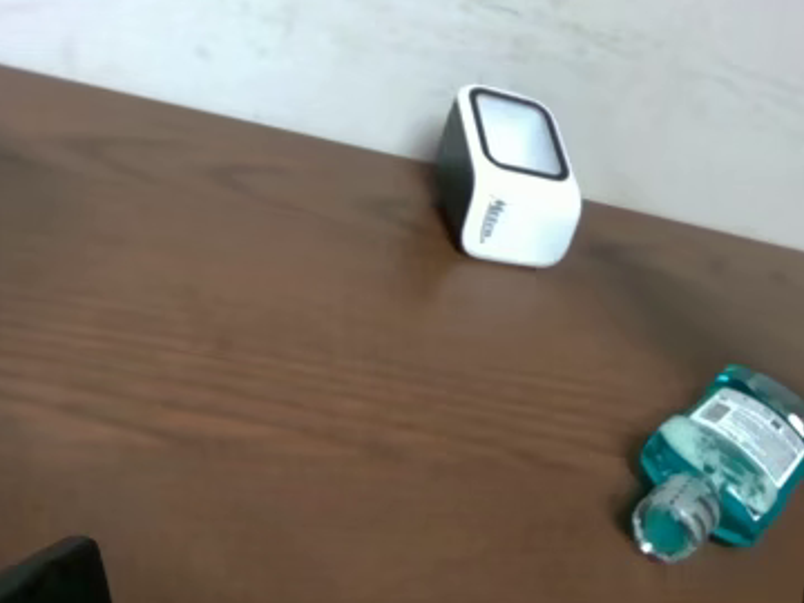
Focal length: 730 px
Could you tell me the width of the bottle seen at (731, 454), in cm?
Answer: Roughly 6.8 centimeters.
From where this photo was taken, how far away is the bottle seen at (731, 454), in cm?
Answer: Roughly 36.4 centimeters.
